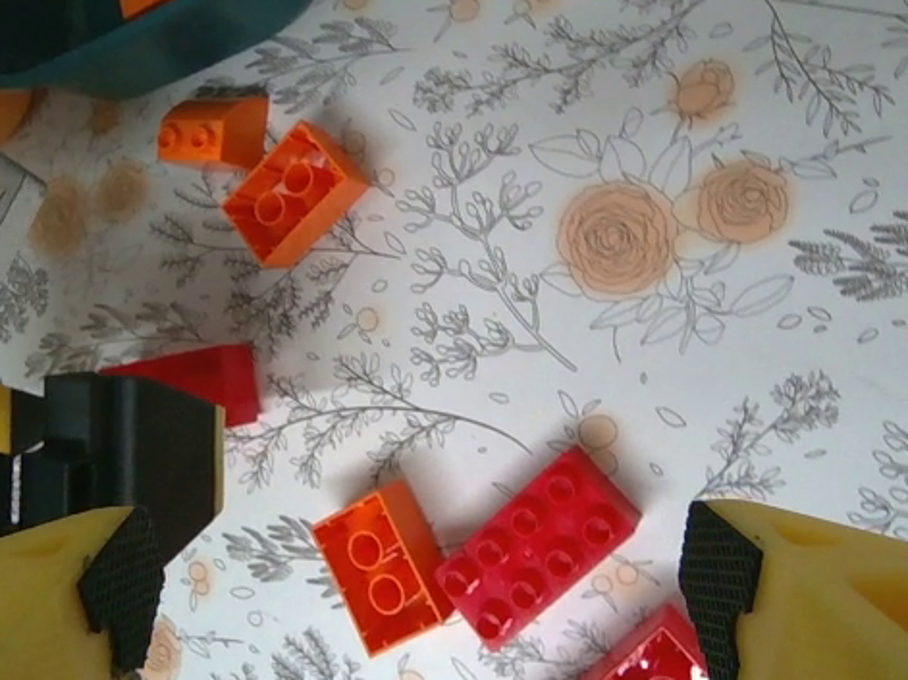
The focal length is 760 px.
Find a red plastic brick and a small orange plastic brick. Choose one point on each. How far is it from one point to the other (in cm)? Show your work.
Red plastic brick: at (571, 517), depth ≈ 23.5 cm
Small orange plastic brick: at (378, 546), depth ≈ 25.8 cm
Offset in the image plane ≈ 6.4 cm
Depth offset = 25.8 - 23.5 = 2.3 cm
Straight-line distance = sqrt(offset in the image plane^2 + depth offset^2) = sqrt(6.4^2 + 2.3^2) = 6.8 cm
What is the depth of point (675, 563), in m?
0.239
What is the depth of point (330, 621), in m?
0.285
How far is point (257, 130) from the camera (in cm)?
30.9
